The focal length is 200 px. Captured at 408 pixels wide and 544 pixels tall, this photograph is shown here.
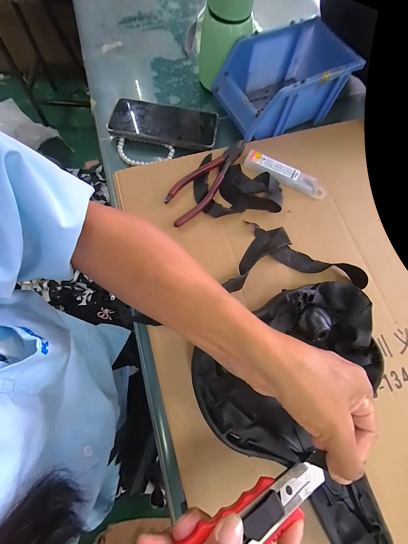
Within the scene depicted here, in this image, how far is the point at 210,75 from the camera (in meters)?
0.360

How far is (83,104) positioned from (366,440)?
1.914 metres

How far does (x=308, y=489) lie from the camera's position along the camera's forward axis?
16.4cm

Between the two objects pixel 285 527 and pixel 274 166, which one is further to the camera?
pixel 274 166

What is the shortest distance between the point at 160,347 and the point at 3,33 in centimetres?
233.6

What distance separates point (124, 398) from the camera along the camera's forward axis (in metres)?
0.376

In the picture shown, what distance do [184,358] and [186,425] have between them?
7.2 cm

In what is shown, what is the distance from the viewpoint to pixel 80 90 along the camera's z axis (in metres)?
1.534

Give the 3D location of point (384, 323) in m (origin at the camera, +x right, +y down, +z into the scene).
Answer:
(0.228, 0.066, 0.254)

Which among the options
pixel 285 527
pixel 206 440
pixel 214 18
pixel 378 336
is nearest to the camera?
pixel 285 527

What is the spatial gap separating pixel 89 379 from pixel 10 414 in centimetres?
13.2

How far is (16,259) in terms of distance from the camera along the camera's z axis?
0.129 m

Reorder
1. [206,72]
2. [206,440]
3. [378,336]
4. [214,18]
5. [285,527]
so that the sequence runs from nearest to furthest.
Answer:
[285,527] → [206,440] → [378,336] → [214,18] → [206,72]

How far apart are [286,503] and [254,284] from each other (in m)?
0.195

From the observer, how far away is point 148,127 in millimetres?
312

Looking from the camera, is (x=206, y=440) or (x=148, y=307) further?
(x=206, y=440)

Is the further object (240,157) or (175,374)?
(240,157)

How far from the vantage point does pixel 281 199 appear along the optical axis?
283 millimetres

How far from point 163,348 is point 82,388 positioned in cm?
11.6

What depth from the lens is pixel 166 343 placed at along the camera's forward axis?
0.236 metres

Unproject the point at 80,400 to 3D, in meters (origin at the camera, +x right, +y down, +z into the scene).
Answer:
(-0.148, 0.154, 0.241)

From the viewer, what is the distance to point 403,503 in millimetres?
223

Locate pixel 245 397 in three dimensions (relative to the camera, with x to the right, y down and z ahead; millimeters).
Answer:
(37, 112, 180)
